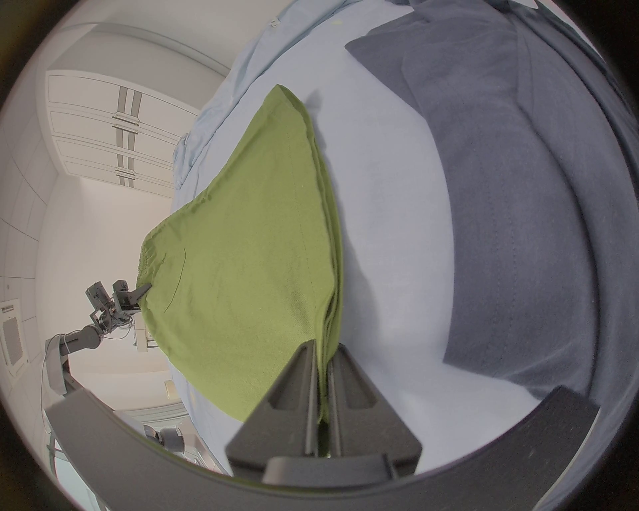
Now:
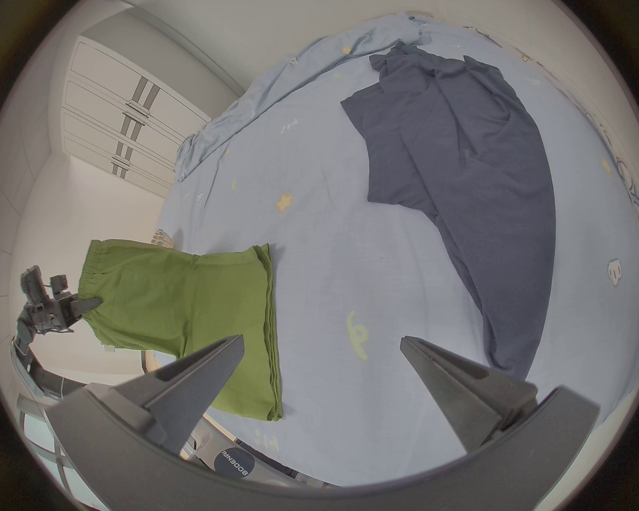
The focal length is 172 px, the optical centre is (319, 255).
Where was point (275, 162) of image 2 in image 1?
hidden
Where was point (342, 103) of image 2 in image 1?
[349, 46]
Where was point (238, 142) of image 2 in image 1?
[217, 140]
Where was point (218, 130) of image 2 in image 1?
[201, 126]
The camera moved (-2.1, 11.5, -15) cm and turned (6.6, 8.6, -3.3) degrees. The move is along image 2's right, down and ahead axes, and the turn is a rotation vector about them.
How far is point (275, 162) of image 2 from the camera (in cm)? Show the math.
Match in image 1: hidden, so can't triangulate
Estimated depth ≈ 33.5 cm
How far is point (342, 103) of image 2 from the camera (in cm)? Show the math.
Match in image 1: (349, 46)
Lens distortion: too large to triangulate
Estimated depth ≈ 28.4 cm
